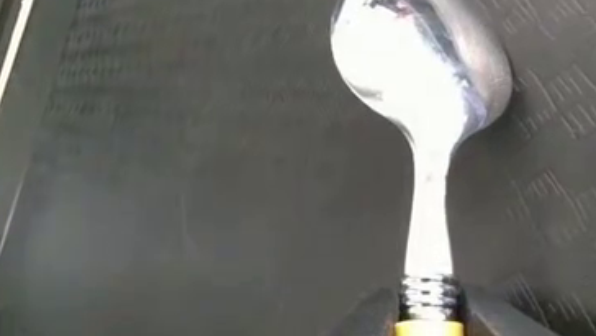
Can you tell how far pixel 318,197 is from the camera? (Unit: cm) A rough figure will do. About 16 cm.
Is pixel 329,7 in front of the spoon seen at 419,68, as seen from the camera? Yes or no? No
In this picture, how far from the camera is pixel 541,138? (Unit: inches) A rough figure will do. The camera is 4 in from pixel 541,138.
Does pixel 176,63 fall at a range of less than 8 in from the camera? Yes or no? No
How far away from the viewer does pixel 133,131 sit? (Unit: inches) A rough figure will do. 11 in.
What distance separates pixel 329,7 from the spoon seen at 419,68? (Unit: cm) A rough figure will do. 8 cm or so.
